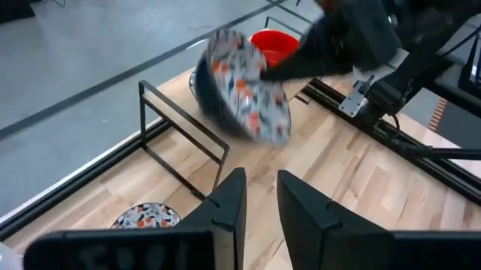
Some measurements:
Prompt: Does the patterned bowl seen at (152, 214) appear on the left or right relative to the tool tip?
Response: left

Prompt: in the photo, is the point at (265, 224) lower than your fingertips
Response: yes

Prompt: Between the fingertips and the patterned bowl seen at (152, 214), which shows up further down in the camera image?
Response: the patterned bowl seen at (152, 214)

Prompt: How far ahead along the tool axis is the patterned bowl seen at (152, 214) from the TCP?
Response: 10.5 inches

